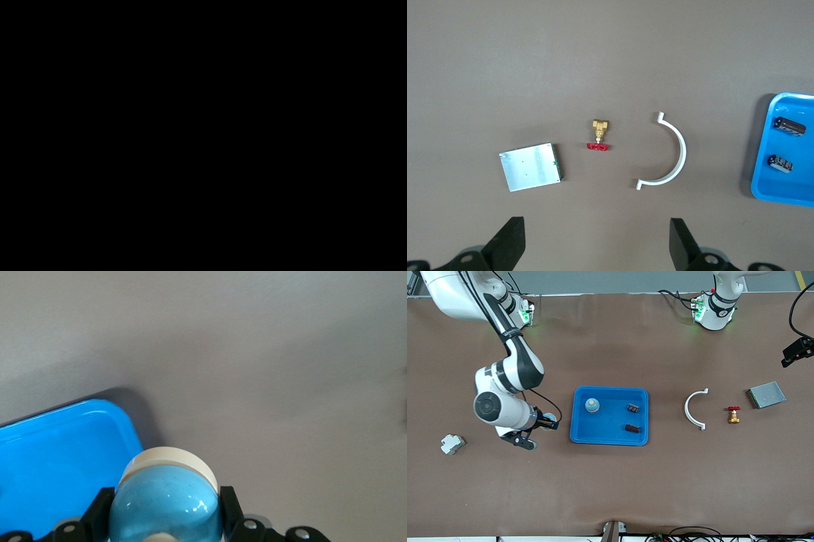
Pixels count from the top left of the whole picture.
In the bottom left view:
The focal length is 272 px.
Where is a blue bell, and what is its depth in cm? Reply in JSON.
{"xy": [165, 511], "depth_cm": 12.2}
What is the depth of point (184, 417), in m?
0.310
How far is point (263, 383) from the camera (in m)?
0.292
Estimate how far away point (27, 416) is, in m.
0.322
